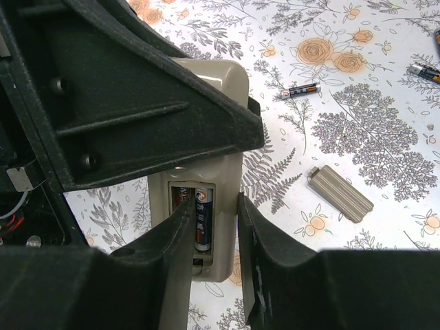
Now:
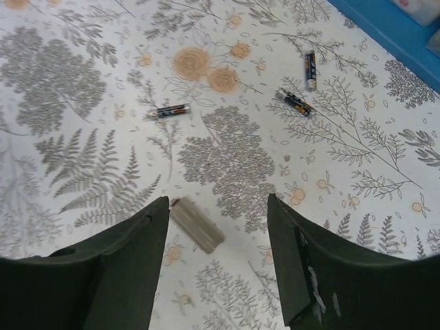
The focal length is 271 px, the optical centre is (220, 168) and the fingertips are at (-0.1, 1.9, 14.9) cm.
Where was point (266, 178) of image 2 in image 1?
[410, 147]
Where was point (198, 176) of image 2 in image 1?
[335, 147]
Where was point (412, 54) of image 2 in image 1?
out of view
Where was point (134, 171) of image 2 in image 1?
[267, 146]
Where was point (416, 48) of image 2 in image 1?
out of view
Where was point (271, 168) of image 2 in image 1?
[414, 138]
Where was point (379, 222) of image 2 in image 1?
out of view
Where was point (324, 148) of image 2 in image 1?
out of view
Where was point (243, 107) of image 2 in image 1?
[374, 84]
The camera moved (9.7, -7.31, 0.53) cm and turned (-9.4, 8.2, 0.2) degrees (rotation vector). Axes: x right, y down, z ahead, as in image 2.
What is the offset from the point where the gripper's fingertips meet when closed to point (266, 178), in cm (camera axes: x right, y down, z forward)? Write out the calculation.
Same point in image 1: (410, 147)
Lens distortion: small
Without the rotation = (410, 147) rotated by (9.4, -8.2, -0.2) degrees = (361, 104)
Shift in x = 361 - 266 = 95 px
Pixels from centre = 361 - 220 = 141 px
Depth = (focal length * move right - pixels from centre * move ahead) / shift = (271 * 9.7 - 141 * 0.53) / 95 = (2628.7 - 74.73) / 95 = 2553.97 / 95 = 26.9 cm
Right of the camera = (x - centre x) * depth / focal length = (266 - 220) * 26.9 / 271 = 4.6 cm
Down from the camera = (y - centre y) * depth / focal length = (178 - 168) * 26.9 / 271 = 1.0 cm
From the fingertips = (right, down, depth) - fingertips = (4.6, 1.0, 26.9) - (-0.1, 1.9, 14.9) = (4.7, -0.9, 12.0) cm
Between the fingers? no
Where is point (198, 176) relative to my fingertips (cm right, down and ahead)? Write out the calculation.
Same point in image 1: (335, 147)
Lens distortion: small
Without the rotation = (335, 147) rotated by (9.4, -8.2, -0.2) degrees = (294, 103)
Shift in x = 294 - 198 = 96 px
Pixels from centre = 294 - 220 = 74 px
Depth = (focal length * move right - pixels from centre * move ahead) / shift = (271 * 9.7 - 74 * 0.53) / 96 = (2628.7 - 39.22) / 96 = 2589.48 / 96 = 27.0 cm
Right of the camera = (x - centre x) * depth / focal length = (198 - 220) * 27.0 / 271 = -2.2 cm
Down from the camera = (y - centre y) * depth / focal length = (176 - 168) * 27.0 / 271 = 0.8 cm
From the fingertips = (right, down, depth) - fingertips = (-2.2, 0.8, 27.0) - (-0.1, 1.9, 14.9) = (-2.1, -1.1, 12.1) cm
Between the fingers? no
